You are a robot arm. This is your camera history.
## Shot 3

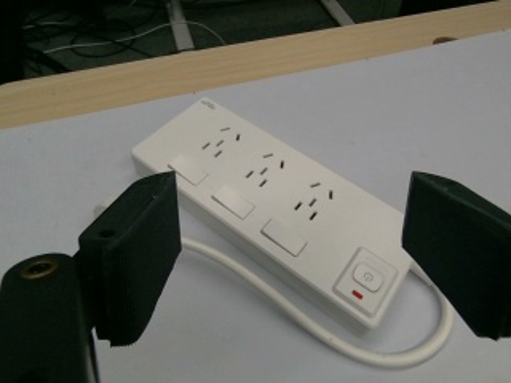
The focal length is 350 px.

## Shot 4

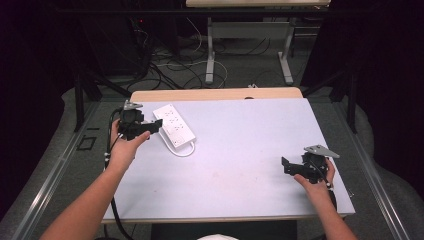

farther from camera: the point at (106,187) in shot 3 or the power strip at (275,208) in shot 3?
The point at (106,187) in shot 3, it's more distant.
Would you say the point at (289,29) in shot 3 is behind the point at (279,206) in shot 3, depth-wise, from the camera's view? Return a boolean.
true
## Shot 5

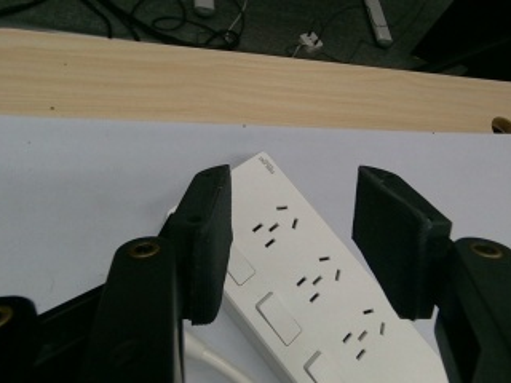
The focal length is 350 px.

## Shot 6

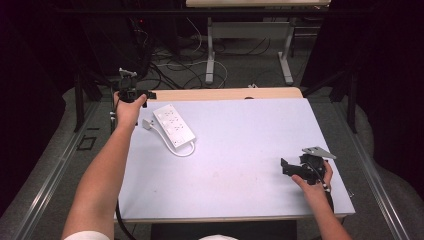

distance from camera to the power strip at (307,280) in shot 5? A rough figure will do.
9 in, roughly.
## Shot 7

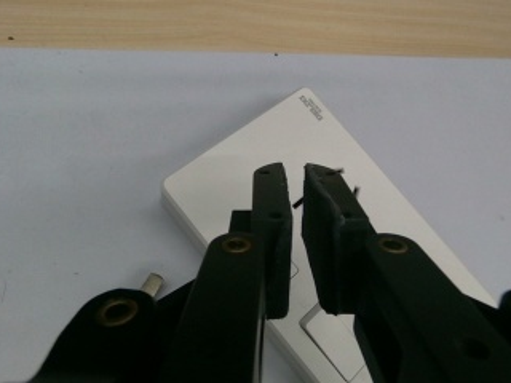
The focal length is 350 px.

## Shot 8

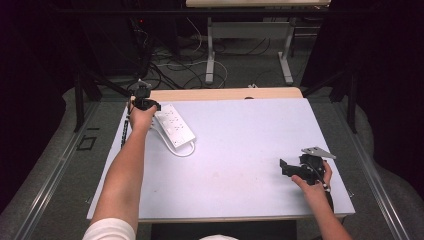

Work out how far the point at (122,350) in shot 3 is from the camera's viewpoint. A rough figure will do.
I'd estimate 8 in.
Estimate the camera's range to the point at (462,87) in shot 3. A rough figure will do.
Around 14 in.
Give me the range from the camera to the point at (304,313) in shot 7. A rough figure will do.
Estimated at 5 in.
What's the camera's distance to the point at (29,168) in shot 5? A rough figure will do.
It's 9 in away.
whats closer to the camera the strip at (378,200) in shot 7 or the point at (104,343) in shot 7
It looks like the point at (104,343) in shot 7 is nearer.
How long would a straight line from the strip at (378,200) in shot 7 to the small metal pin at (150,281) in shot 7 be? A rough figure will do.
The distance is about 4 in.
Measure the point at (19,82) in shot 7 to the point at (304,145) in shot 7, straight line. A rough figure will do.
They're about 5 in apart.
